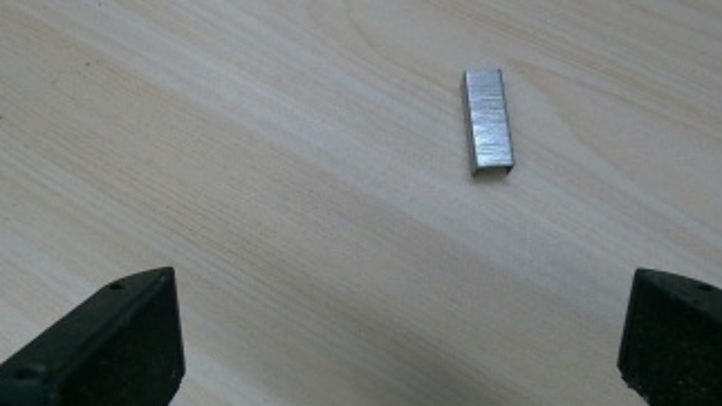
How wide is the strip from the gripper's point of view?

1.3 cm

The strip — depth?

16.0 cm

